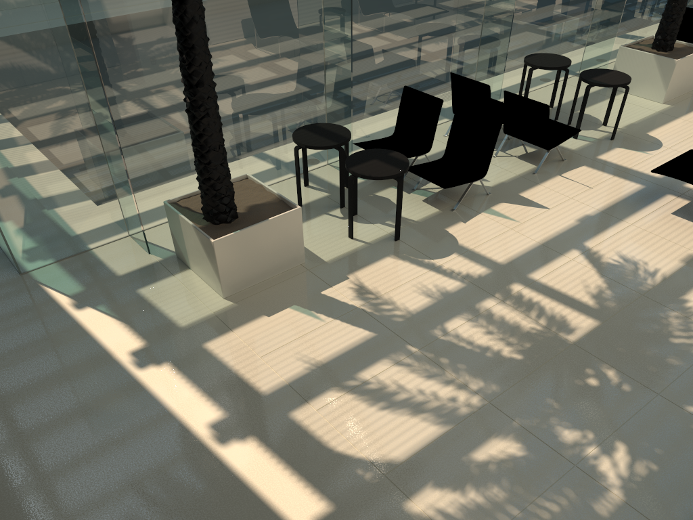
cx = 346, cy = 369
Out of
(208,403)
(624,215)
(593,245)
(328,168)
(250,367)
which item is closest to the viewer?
(208,403)

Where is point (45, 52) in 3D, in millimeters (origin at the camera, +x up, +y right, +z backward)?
(2816, -2676, -5237)

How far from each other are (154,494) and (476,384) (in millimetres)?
2661

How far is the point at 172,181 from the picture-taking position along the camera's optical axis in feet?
21.9

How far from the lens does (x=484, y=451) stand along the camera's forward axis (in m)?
4.41

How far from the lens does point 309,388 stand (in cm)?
491

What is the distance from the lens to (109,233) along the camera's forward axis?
6.53 meters

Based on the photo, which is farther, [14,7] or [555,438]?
[14,7]

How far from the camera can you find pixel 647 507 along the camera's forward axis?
405 cm

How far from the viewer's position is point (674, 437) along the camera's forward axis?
450 cm

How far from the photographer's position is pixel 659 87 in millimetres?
9406

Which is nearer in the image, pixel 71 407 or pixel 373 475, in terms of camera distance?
pixel 373 475

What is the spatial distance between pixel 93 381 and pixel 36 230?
2.09 m

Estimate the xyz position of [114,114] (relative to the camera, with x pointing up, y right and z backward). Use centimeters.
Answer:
(255, -231, -589)

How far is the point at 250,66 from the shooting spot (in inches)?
257

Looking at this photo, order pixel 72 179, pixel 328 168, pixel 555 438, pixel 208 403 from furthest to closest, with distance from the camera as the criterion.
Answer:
pixel 328 168
pixel 72 179
pixel 208 403
pixel 555 438

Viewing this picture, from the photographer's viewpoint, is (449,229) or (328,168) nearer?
(449,229)

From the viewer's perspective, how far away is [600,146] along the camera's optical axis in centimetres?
832

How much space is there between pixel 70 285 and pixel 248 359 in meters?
2.26

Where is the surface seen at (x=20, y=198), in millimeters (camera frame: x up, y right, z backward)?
(1674, -3177, -5752)

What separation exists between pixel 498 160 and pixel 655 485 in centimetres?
533

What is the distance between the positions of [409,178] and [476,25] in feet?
8.81

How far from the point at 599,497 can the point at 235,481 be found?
2.56 m
